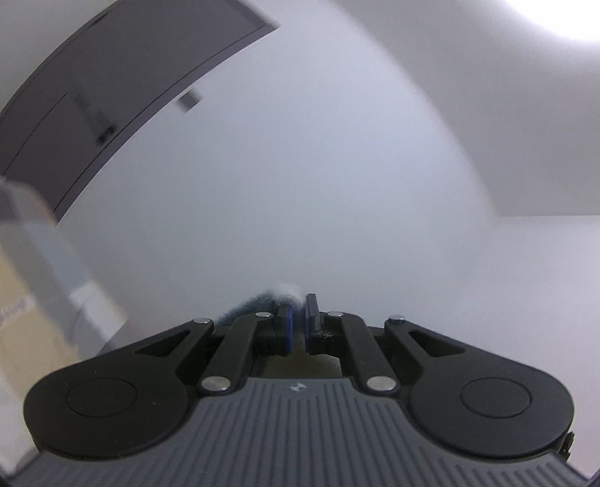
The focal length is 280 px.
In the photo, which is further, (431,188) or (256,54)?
(431,188)

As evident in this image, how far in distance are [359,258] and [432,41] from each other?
1490mm

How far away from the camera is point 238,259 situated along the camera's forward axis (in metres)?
1.374

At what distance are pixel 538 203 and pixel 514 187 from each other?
0.246 metres

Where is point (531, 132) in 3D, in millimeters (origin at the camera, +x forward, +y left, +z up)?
(1265, -1488, 690)

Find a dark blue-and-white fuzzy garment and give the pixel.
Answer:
[262, 299]

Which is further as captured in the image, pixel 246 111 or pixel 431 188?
pixel 431 188

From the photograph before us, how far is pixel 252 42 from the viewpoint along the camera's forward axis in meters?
1.406

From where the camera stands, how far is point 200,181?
1.320 metres

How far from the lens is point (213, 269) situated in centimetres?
133.6

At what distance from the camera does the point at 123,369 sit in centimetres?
5.8

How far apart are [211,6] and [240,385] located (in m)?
2.107

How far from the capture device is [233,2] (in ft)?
4.476

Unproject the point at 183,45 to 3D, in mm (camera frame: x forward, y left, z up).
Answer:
(1277, 698, 1153)

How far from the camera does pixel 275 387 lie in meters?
0.061

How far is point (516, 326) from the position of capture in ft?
4.472

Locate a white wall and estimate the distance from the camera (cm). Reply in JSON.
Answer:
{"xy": [337, 187], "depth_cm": 151.8}

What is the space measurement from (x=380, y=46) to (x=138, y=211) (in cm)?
185.8

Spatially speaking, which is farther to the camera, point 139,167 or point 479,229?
point 479,229
